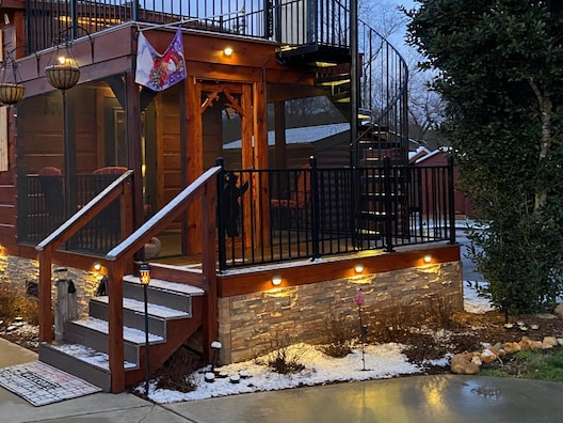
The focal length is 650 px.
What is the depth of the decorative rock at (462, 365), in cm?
545.7
